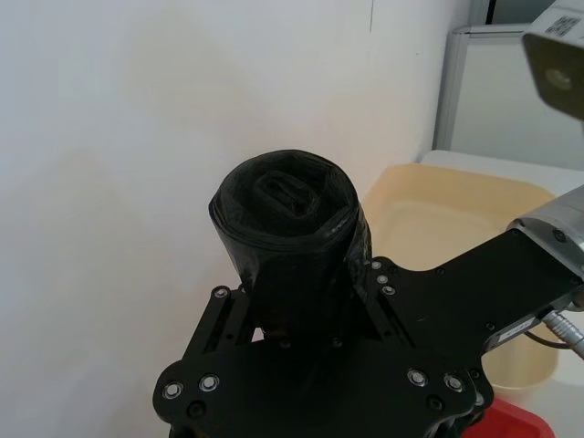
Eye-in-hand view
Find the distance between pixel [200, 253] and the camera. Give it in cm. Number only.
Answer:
24.8
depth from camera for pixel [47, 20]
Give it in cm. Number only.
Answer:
14.2
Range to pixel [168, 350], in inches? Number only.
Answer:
9.4
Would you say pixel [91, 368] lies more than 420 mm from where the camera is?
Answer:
No
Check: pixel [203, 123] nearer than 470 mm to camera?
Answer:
Yes
